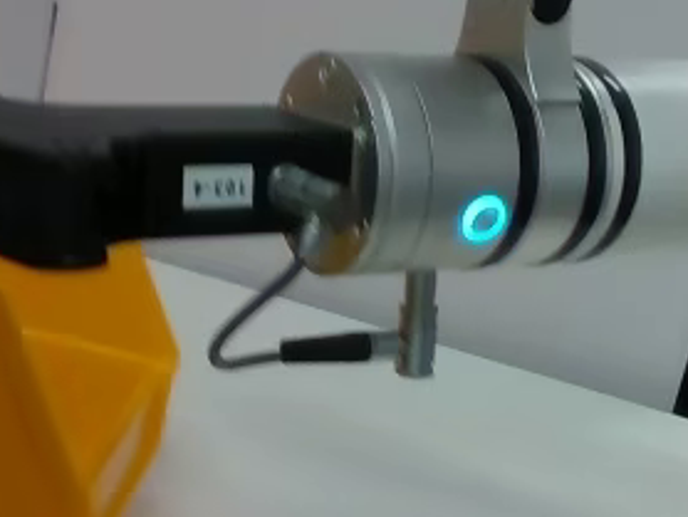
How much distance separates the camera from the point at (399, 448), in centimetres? 68.4 centimetres
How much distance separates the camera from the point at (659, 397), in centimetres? 86.3 centimetres
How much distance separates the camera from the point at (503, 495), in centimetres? 65.9 centimetres
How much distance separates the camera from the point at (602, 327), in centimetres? 86.1 centimetres
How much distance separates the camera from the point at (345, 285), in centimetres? 88.9 centimetres
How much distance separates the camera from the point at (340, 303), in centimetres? 89.1 centimetres
